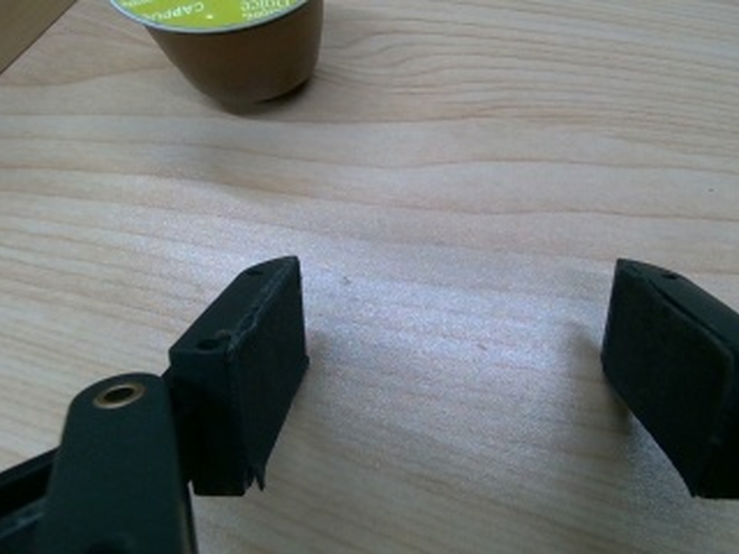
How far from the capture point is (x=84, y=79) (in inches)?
6.12

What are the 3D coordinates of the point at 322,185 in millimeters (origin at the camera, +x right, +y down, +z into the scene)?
(-12, -23, 130)

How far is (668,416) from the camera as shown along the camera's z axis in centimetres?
7.2

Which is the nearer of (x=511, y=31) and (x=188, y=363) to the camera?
(x=188, y=363)

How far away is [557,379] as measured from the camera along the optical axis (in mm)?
101

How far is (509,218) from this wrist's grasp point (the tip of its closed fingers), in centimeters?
2.8

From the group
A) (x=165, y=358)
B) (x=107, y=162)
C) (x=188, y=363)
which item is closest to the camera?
(x=188, y=363)

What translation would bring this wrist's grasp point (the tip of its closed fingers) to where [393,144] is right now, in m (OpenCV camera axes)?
(-0.012, -0.042, 0.024)

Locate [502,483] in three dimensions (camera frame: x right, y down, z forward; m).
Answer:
(0.025, 0.039, 0.093)

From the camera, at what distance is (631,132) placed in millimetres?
132

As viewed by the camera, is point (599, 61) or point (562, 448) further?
point (599, 61)

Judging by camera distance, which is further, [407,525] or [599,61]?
[599,61]

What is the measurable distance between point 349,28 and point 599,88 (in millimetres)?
79

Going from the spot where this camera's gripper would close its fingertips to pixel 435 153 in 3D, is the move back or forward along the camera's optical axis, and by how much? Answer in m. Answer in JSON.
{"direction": "forward", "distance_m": 0.022}

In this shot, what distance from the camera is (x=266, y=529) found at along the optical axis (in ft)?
0.303

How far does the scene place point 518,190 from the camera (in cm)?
12.5

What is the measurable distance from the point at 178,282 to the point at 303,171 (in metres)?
0.041

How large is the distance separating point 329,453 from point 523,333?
4.7 cm

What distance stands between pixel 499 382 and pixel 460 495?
23 mm

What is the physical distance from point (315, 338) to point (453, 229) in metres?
0.042

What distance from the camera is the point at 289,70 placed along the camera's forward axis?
0.428 feet

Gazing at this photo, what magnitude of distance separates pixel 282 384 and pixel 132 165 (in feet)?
0.303

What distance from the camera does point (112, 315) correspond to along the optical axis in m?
0.116

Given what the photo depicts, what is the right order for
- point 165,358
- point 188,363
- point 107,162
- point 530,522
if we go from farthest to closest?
point 107,162
point 165,358
point 530,522
point 188,363

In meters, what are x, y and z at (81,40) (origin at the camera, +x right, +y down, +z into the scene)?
(-0.089, -0.074, 0.164)

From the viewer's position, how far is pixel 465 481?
9.3 centimetres

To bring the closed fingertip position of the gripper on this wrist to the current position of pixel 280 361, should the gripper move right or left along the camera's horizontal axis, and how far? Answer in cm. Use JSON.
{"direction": "left", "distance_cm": 3.2}
